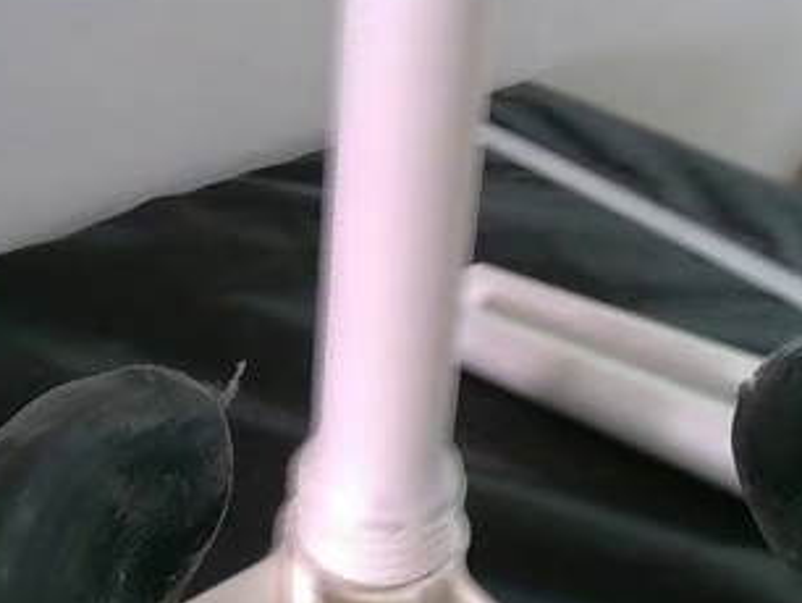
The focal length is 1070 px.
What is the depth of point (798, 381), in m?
0.091
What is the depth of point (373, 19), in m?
0.232
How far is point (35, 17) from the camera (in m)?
0.468
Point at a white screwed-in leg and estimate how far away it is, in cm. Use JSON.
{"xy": [376, 517], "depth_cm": 29.7}
